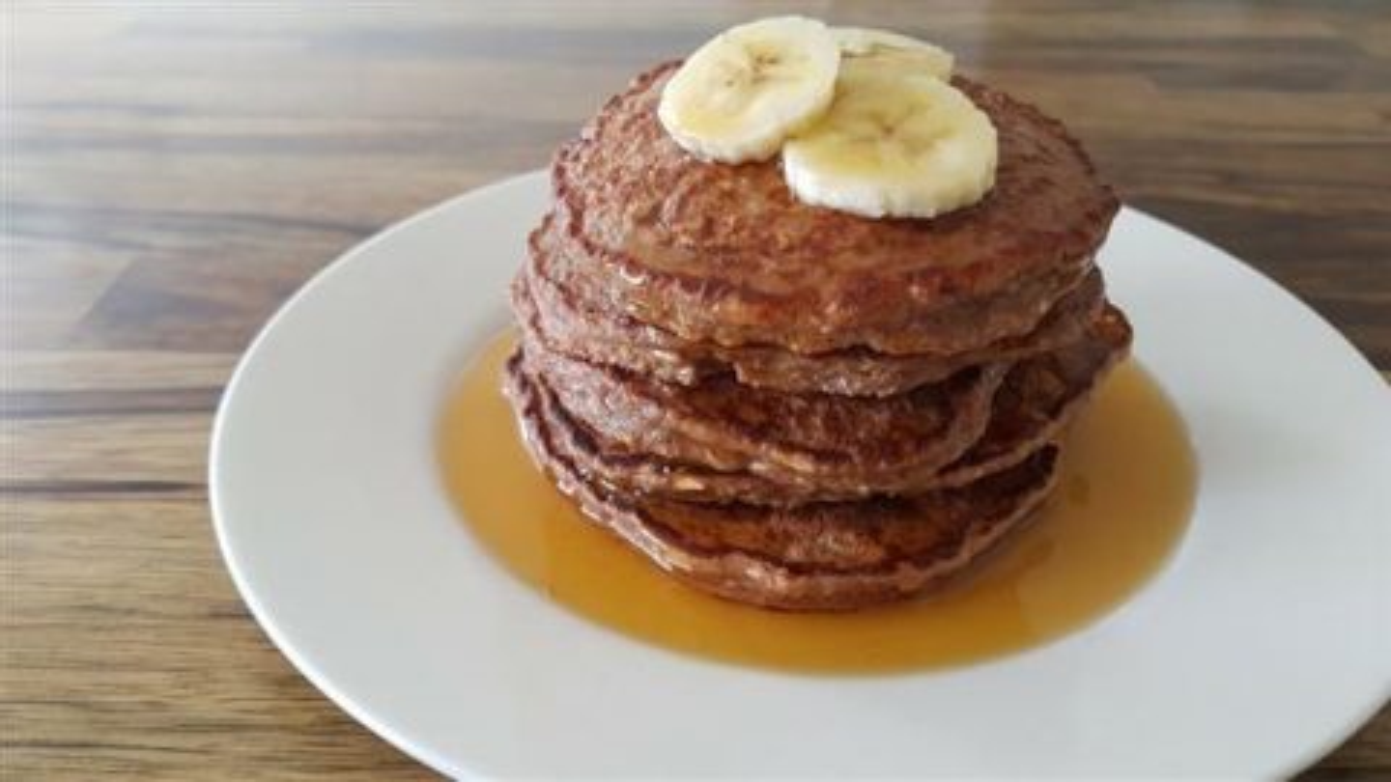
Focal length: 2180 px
* **the banana slice at (894, 146) measured length:** 3.4 centimetres
* **the golden syrup puddle length estimate:** 11.7 centimetres
* **the top pancake at (809, 250) long side:** 8.6 centimetres
